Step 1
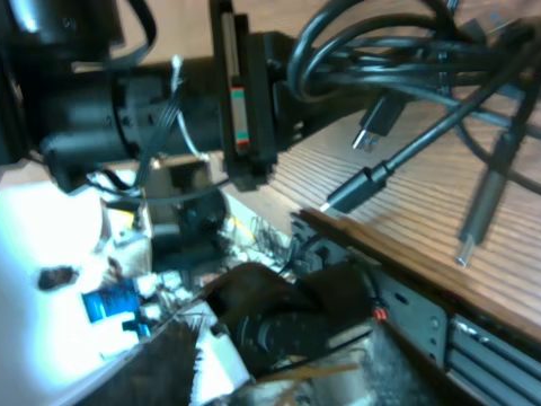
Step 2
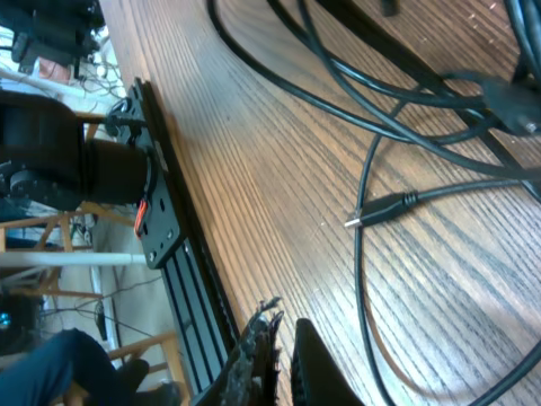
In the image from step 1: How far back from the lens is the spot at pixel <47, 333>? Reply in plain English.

In camera coordinates, the spot at pixel <47, 333> has a depth of 310.0 centimetres.

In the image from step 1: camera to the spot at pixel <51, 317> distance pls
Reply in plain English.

Judging by eye, the spot at pixel <51, 317> is 307.8 centimetres from the camera.

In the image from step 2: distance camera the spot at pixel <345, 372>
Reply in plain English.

From where the picture was taken, the spot at pixel <345, 372> is about 23.2 centimetres away.

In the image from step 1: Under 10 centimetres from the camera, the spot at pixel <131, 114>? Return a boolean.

false

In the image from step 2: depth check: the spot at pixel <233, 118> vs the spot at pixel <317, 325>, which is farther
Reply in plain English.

Depth comparison of the spot at pixel <233, 118> and the spot at pixel <317, 325>: the farther is the spot at pixel <233, 118>.

